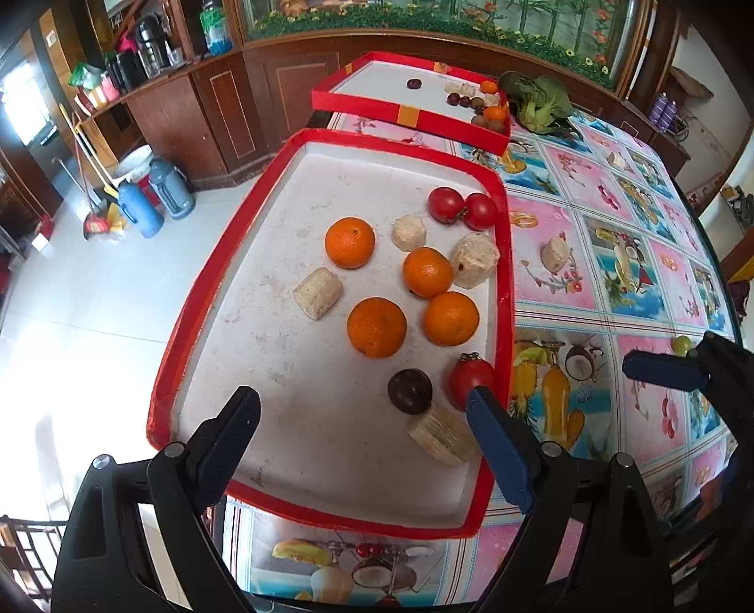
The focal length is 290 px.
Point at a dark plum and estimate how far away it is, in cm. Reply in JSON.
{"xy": [409, 390], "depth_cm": 15.4}
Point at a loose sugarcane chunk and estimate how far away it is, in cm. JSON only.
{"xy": [555, 253], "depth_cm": 20.9}
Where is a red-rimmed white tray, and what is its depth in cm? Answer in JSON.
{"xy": [504, 264], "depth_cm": 20.0}
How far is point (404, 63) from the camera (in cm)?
41.0
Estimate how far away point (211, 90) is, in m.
0.870
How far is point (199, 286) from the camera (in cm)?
17.0
